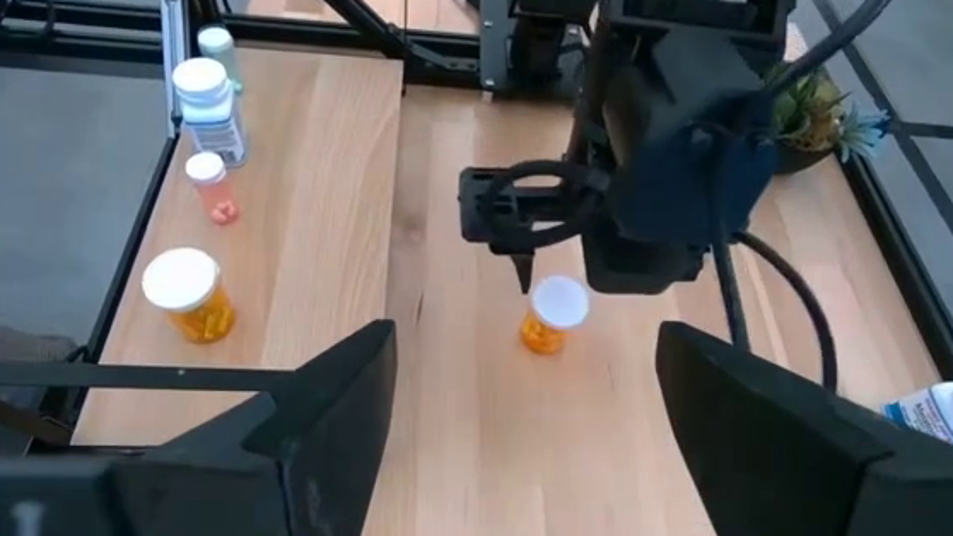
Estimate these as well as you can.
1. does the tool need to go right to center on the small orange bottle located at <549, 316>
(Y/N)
Y
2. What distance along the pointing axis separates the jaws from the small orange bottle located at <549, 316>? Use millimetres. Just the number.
282
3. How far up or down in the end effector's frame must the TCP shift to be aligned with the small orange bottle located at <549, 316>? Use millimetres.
138 down
